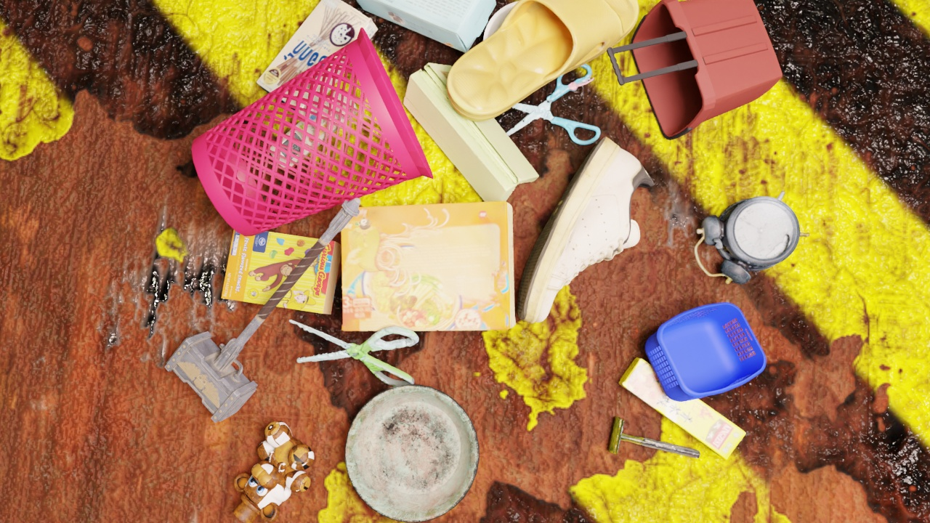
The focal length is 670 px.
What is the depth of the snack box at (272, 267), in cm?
82.3
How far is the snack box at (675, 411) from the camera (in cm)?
78.8
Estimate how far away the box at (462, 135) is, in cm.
81.3
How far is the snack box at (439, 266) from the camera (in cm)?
78.2
